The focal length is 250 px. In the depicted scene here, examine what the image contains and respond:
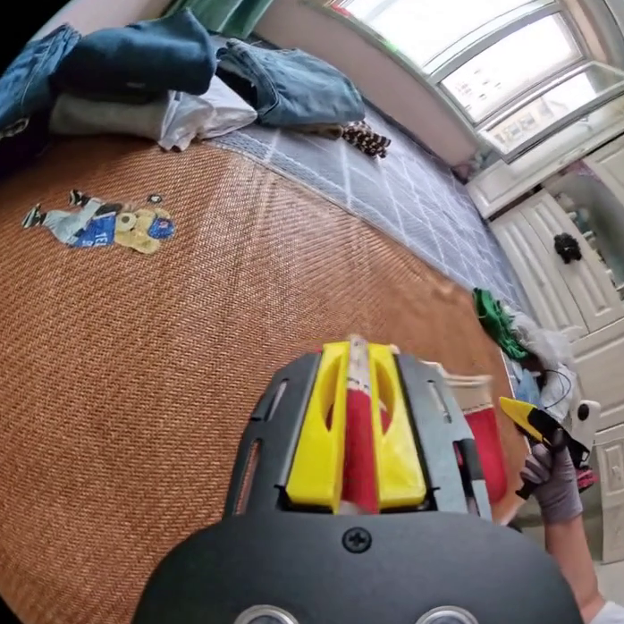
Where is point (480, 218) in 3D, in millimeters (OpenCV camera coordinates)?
(1519, -936, 1939)

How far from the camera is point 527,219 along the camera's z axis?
1.582m

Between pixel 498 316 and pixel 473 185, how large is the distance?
201.6 centimetres

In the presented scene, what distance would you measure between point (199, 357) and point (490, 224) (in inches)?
101.05

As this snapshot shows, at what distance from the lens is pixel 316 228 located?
1.715ft

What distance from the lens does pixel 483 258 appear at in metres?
1.426

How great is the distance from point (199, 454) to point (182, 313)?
0.156 metres

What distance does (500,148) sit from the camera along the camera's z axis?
172.0 centimetres

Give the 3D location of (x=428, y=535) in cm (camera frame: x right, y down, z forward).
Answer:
(2.4, 4.9, 3.7)

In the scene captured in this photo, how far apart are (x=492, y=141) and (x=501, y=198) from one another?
2.351 feet

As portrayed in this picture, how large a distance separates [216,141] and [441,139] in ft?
8.397

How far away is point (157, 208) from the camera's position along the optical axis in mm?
331

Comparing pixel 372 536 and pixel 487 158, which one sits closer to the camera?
pixel 372 536

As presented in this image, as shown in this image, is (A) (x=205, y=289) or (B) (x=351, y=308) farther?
(B) (x=351, y=308)

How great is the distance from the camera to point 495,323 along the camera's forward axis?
33.05 inches

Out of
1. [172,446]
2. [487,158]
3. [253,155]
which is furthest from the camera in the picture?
[487,158]

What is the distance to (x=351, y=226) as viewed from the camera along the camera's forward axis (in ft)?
1.987

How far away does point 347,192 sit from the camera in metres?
0.689

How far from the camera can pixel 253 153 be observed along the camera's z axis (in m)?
0.517

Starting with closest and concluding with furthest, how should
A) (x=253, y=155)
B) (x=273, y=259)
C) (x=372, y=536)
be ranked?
(x=372, y=536) → (x=273, y=259) → (x=253, y=155)

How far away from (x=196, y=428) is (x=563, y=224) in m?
2.464

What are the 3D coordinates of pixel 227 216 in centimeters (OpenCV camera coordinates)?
(-14.1, -15.6, 39.6)

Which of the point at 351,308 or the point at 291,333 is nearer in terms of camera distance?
the point at 291,333
